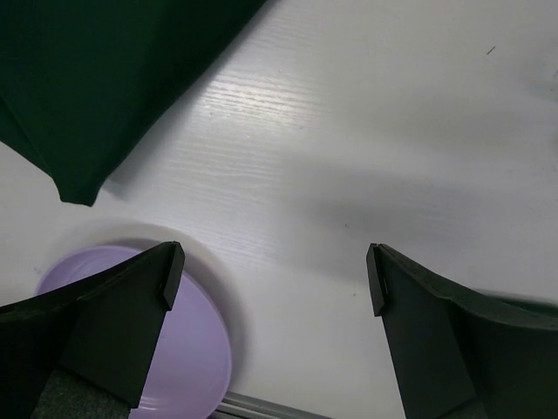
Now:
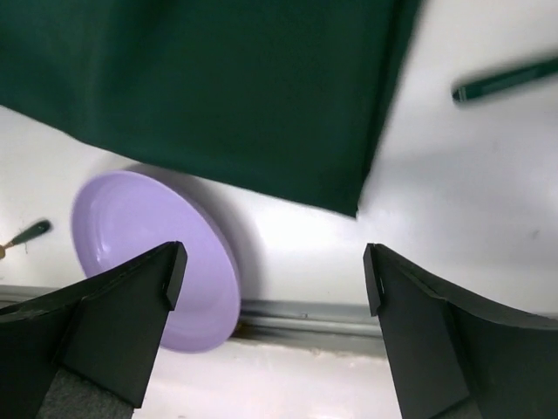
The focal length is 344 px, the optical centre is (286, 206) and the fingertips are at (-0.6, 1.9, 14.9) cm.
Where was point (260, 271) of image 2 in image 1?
[246, 354]
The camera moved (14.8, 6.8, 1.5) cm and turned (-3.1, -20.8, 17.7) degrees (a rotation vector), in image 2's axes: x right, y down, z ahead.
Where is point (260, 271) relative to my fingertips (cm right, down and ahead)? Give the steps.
In image 1: (246, 354)
Lens distortion: small
With the camera's turn undone = (246, 354) rotated by (3.1, 20.8, -17.7) degrees = (417, 325)
Disparity in x = 417 - 260 = 157 px
Pixels from centre = 417 - 286 = 131 px
Depth = (focal length × move right - pixels from centre × move ahead) / disparity = (344 × 14.8 - 131 × 1.5) / 157 = (5091.2 - 196.5) / 157 = 4894.7 / 157 = 31.2 cm
Right of the camera = (x - centre x) × depth / focal length = (260 - 286) × 31.2 / 344 = -2.4 cm
Down from the camera = (y - centre y) × depth / focal length = (271 - 206) × 31.2 / 344 = 5.9 cm
Offset = (right, down, depth) - fingertips = (-2.4, 5.9, 31.2) - (-0.6, 1.9, 14.9) = (-1.8, 4.0, 16.3) cm
Between the fingers? no
